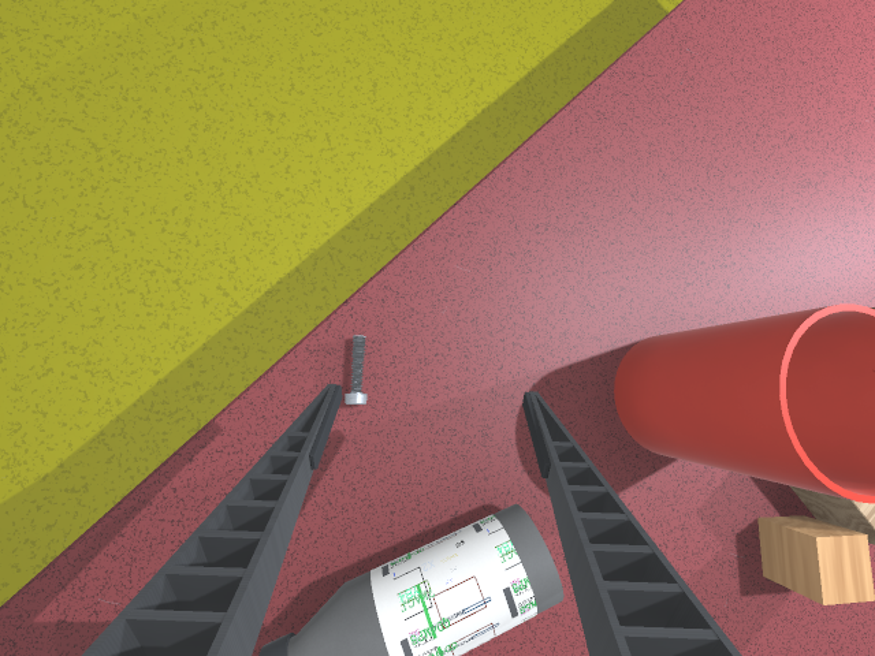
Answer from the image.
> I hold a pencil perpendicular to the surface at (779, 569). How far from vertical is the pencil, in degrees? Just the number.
90
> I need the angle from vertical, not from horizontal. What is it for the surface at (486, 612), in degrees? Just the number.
84
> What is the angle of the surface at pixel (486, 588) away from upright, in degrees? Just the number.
74
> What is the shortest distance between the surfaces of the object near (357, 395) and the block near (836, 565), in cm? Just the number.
27
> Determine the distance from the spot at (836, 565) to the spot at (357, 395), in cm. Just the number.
30
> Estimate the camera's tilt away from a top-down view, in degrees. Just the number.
12
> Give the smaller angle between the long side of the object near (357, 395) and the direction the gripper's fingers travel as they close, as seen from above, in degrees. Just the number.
90
